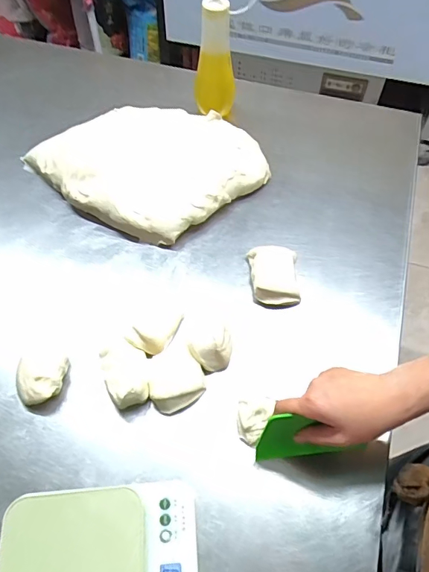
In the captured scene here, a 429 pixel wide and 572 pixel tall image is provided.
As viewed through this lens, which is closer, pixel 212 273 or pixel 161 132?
pixel 212 273

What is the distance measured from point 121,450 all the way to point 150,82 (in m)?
0.840

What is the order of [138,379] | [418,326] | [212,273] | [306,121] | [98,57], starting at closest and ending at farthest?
[138,379] → [212,273] → [306,121] → [98,57] → [418,326]

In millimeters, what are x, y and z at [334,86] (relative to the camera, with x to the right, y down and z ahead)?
(562, -936, 2060)

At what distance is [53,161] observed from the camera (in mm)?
732

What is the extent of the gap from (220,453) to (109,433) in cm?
13.3

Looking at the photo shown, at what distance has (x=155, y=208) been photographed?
0.673 m

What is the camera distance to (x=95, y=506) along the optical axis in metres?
0.458

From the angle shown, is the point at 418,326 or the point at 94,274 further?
the point at 418,326

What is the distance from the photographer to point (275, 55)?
2026 millimetres

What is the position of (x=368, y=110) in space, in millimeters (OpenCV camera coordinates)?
(305, -348, 870)

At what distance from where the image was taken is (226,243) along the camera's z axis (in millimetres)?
689

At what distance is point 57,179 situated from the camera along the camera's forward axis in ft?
2.356

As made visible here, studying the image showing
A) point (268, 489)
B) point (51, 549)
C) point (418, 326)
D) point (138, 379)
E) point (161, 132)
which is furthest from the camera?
point (418, 326)

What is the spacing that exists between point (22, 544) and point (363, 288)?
20.48 inches

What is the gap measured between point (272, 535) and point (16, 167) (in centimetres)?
73.5

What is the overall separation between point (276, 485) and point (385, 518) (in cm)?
11.5

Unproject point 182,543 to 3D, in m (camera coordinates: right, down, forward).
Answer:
(-0.032, 0.262, 0.447)

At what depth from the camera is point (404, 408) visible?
0.407m

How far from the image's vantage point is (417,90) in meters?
1.734

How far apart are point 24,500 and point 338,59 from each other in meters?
1.984

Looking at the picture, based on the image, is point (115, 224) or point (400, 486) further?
point (115, 224)

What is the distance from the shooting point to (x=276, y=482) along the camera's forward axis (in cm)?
49.2
